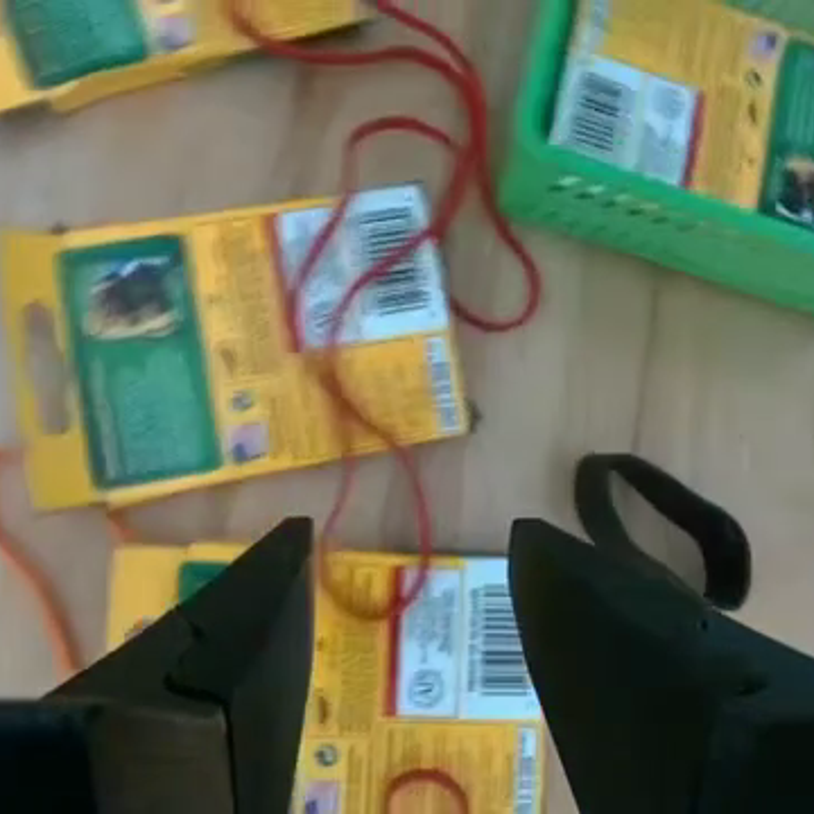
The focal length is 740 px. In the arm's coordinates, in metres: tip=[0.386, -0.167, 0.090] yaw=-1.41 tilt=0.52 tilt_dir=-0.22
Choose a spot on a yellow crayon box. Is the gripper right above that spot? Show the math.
Yellow crayon box: at (365, 645)
Where the gripper would land: (316, 529)
Gap right in the image: about 0.010 m
Gap up in the image: about -0.029 m
Image right, in the arm's axes = (cos(yaw), sin(yaw)) = (cos(-1.41), sin(-1.41)) = (0.160, -0.987)
Image up, in the arm's axes = (-sin(yaw), cos(yaw)) = (0.987, 0.160)
Move = gap right * image right + gap up * image up = 0.010 * (0.160, -0.987) + (-0.029) * (0.987, 0.160) = (-0.027, -0.015) m
Goal = tip + move = (0.386, -0.167) + (-0.027, -0.015) = (0.359, -0.182) m
Distance to move = sqrt((-0.027)^2 + (-0.015)^2) = 0.031 m
Lined up (within 0.02 m)? 0.031 >= 0.02, so no
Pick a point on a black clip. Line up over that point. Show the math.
Black clip: at (659, 521)
Where the gripper would land: (316, 529)
Gap right in the image: about 0.099 m
Gap up in the image: about 0.002 m
Image right, in the arm's axes = (cos(yaw), sin(yaw)) = (cos(-1.41), sin(-1.41)) = (0.160, -0.987)
Image up, in the arm's axes = (-sin(yaw), cos(yaw)) = (0.987, 0.160)
Move = gap right * image right + gap up * image up = 0.099 * (0.160, -0.987) + 0.002 * (0.987, 0.160) = (0.018, -0.097) m
Goal = tip + move = (0.386, -0.167) + (0.018, -0.097) = (0.404, -0.264) m
Distance to move = sqrt(0.018^2 + (-0.097)^2) = 0.099 m
Already lined up (within 0.02 m)? 0.099 >= 0.02, so no
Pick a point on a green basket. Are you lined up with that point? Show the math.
Green basket: at (704, 236)
Where the gripper would land: (316, 529)
Gap right in the image: about 0.089 m
Gap up in the image: about 0.072 m
Image right, in the arm's axes = (cos(yaw), sin(yaw)) = (cos(-1.41), sin(-1.41)) = (0.160, -0.987)
Image up, in the arm's axes = (-sin(yaw), cos(yaw)) = (0.987, 0.160)
Move = gap right * image right + gap up * image up = 0.089 * (0.160, -0.987) + 0.072 * (0.987, 0.160) = (0.085, -0.076) m
Goal = tip + move = (0.386, -0.167) + (0.085, -0.076) = (0.471, -0.243) m
Distance to move = sqrt(0.085^2 + (-0.076)^2) = 0.114 m
Lined up (within 0.02 m)? 0.114 >= 0.02, so no
